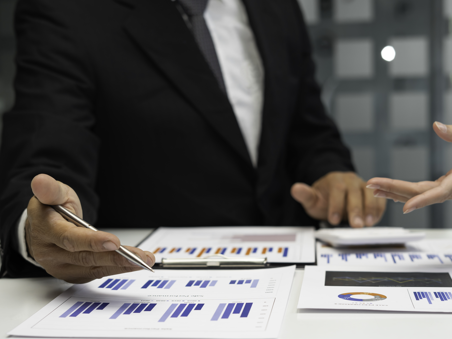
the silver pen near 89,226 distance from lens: 54.8 centimeters
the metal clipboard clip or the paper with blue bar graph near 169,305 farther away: The metal clipboard clip
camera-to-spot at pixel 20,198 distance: 67.1 centimeters
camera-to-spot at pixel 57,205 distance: 56.1 centimeters
